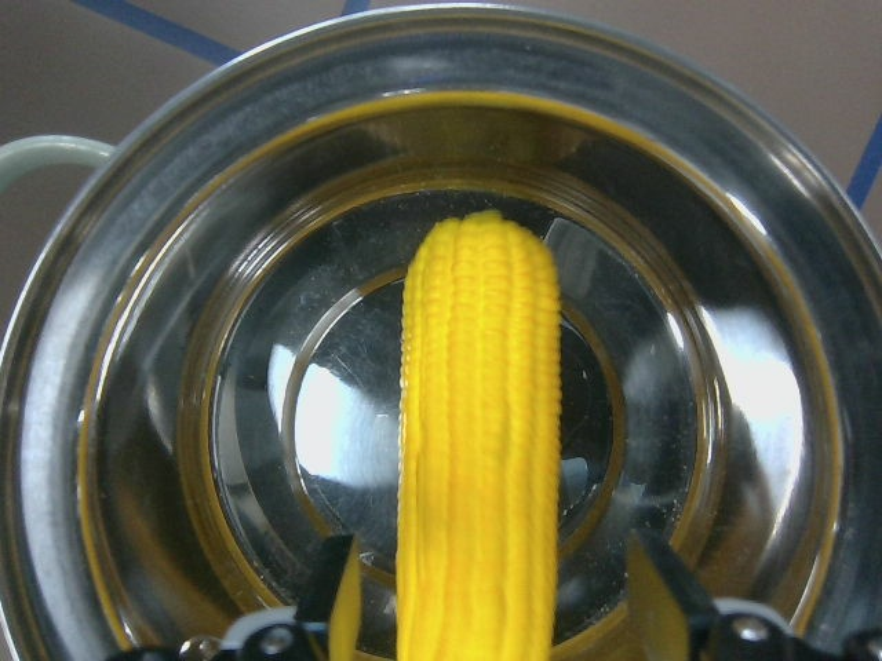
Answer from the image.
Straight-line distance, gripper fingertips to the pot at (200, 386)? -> approximately 122 mm
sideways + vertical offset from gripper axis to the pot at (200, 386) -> left: 97 mm, up: 32 mm
